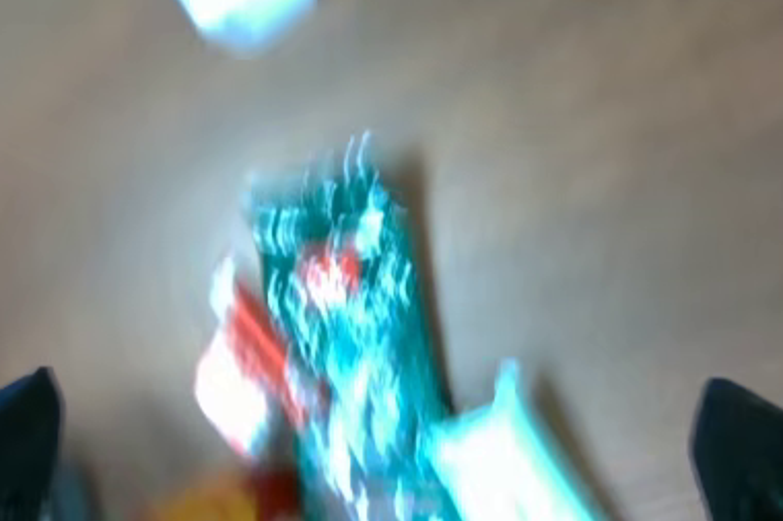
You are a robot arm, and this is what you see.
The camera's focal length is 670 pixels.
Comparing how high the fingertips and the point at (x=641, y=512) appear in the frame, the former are higher.
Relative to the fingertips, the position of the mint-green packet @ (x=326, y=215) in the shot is higher.
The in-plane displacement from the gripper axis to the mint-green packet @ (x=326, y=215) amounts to 3.9 centimeters to the left and 16.2 centimeters down.
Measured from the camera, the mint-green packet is 48.2 centimeters away.
